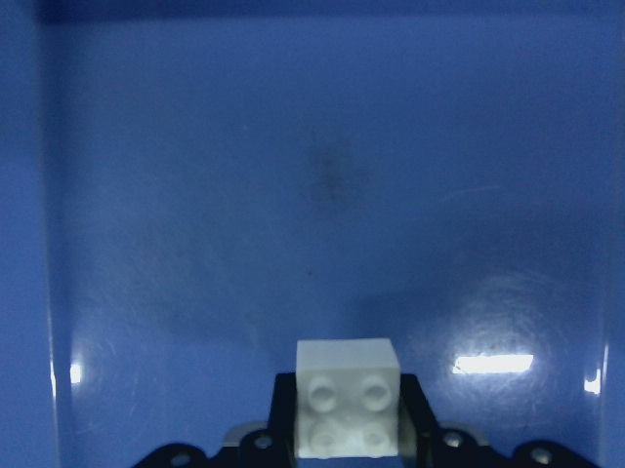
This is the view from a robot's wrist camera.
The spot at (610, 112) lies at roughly 16.8 centimetres from the camera.
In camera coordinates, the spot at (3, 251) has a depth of 16.2 centimetres.
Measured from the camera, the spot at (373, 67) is 17.0 centimetres away.
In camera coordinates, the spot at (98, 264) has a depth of 17.9 centimetres.
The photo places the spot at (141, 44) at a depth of 17.2 centimetres.
